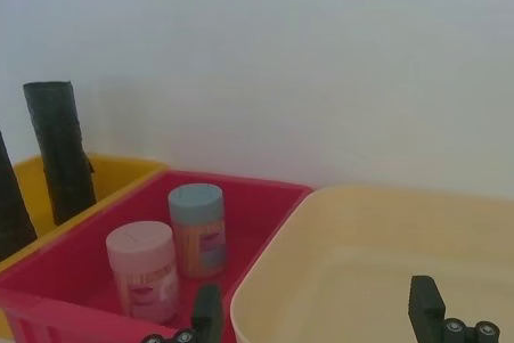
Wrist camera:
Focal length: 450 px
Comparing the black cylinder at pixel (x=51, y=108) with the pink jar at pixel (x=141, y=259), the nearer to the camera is the pink jar.
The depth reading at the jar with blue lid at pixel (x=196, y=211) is 39 centimetres.
